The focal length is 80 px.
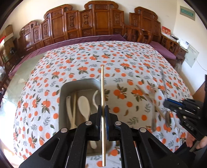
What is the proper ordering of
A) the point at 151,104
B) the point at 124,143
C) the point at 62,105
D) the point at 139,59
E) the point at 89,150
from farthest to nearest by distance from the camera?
the point at 139,59 > the point at 151,104 > the point at 62,105 > the point at 89,150 > the point at 124,143

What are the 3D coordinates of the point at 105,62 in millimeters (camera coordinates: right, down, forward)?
(11, -129, 385)

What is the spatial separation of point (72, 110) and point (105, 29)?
1244mm

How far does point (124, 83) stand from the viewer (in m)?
0.300

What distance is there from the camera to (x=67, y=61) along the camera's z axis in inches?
15.71

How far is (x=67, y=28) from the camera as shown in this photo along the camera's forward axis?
885 mm

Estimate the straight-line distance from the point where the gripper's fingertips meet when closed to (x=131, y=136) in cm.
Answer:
7.7

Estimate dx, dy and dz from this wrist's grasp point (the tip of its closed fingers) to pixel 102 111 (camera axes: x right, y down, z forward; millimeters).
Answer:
(-1, 0, -17)

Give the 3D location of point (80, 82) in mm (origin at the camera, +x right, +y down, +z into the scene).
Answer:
(-74, -17, 246)

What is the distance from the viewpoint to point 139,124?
205mm

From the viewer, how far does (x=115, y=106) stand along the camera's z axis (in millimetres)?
244

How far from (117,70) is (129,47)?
321mm

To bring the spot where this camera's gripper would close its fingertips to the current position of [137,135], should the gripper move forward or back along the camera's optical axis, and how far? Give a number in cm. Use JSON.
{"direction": "back", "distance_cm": 6.7}

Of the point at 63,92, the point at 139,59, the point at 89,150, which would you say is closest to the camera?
the point at 89,150

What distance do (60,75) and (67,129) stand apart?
0.328 m

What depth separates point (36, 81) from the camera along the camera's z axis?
1.018 feet

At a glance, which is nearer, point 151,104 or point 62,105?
point 62,105

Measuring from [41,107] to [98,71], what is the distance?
28.2 cm

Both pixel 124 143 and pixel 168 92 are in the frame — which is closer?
pixel 124 143

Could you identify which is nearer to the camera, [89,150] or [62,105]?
[89,150]

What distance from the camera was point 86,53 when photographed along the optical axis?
44.5 cm

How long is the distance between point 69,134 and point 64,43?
3.860 feet

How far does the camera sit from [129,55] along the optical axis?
17.23 inches

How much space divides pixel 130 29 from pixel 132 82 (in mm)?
897

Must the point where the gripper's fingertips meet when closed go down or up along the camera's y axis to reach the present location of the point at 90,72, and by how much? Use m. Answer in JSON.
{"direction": "up", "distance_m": 0.103}

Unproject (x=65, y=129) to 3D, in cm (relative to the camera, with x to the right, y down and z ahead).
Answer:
(-3.8, 4.1, 6.5)

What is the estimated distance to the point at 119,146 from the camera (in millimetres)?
169
